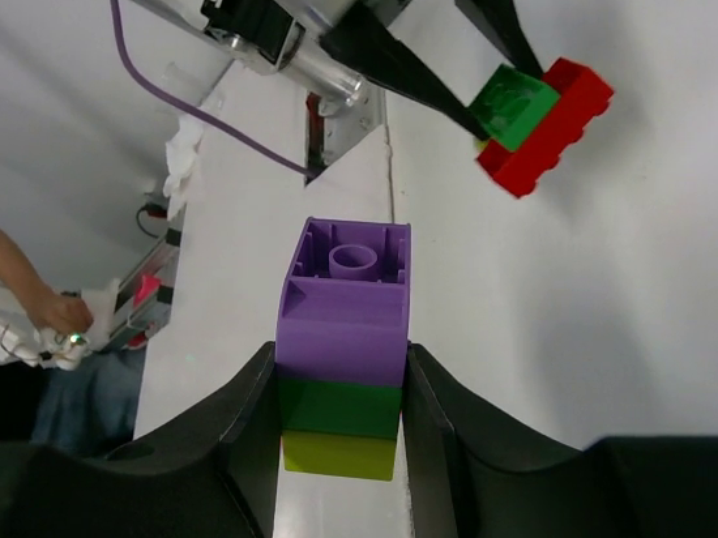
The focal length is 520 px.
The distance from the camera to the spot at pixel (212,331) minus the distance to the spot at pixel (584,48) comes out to 33 cm.
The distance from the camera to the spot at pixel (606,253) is 28 cm.
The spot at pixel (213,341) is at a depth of 65 cm.
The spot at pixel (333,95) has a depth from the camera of 55 cm.
